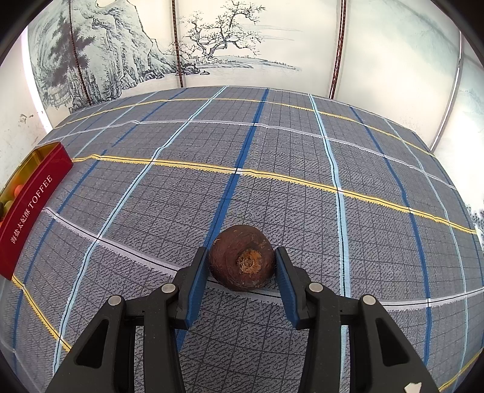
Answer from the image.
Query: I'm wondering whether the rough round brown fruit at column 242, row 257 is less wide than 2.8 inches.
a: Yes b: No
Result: a
